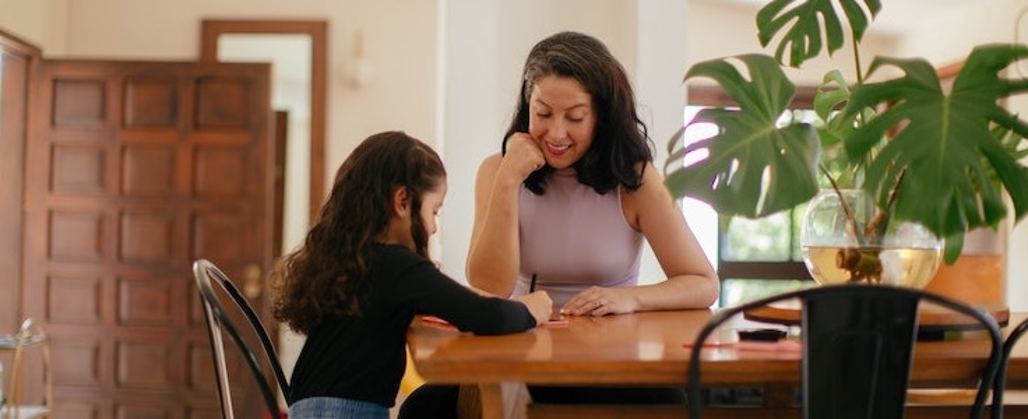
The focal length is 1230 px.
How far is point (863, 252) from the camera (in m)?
1.938
